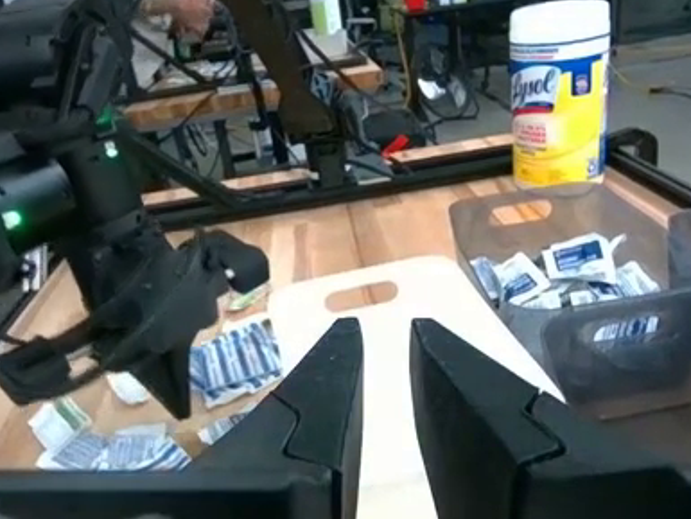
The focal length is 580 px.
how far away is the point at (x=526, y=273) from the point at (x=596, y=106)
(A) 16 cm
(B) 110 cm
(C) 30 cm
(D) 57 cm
C
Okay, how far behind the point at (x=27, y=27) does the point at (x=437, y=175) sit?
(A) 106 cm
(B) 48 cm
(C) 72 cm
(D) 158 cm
B
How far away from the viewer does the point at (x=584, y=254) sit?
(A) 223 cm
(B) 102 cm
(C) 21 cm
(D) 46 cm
D
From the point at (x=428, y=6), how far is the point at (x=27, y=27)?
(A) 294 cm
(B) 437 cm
B
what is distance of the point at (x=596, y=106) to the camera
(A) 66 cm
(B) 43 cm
A
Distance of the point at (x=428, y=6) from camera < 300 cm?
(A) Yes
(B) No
B
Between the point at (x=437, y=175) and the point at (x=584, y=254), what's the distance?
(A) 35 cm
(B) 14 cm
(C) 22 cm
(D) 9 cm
A
